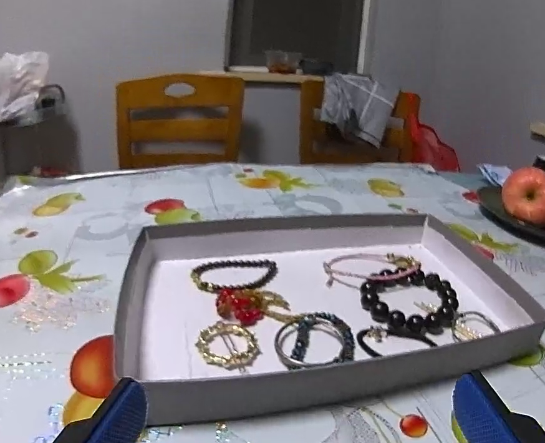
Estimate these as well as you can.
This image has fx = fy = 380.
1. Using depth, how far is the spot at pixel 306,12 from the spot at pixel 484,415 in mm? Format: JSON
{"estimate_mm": 1520}
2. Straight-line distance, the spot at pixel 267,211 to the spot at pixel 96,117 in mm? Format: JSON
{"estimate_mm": 1042}
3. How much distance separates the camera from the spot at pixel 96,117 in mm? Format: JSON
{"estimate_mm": 1232}
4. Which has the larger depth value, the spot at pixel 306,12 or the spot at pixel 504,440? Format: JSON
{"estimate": "spot at pixel 306,12"}
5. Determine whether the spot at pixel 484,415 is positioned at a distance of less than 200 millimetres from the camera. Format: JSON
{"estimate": true}
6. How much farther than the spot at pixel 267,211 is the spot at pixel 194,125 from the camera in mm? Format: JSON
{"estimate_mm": 717}
